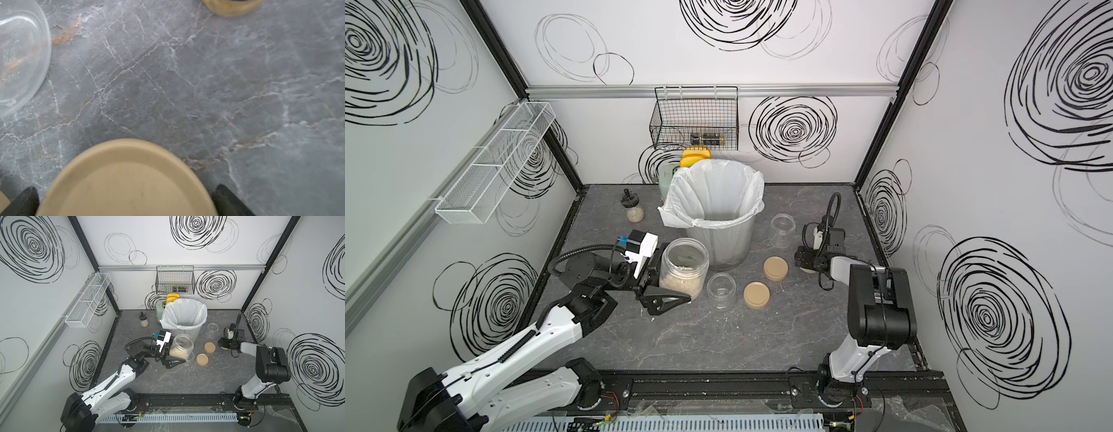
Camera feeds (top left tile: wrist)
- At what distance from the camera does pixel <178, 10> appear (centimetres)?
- around 11.7 centimetres
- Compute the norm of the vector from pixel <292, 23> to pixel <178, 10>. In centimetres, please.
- around 6.0 centimetres
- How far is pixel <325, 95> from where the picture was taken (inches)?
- around 4.6 inches
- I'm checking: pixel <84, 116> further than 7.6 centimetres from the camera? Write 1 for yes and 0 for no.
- 1
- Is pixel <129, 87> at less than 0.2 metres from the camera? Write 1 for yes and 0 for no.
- 1
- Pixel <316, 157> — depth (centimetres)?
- around 11.6 centimetres
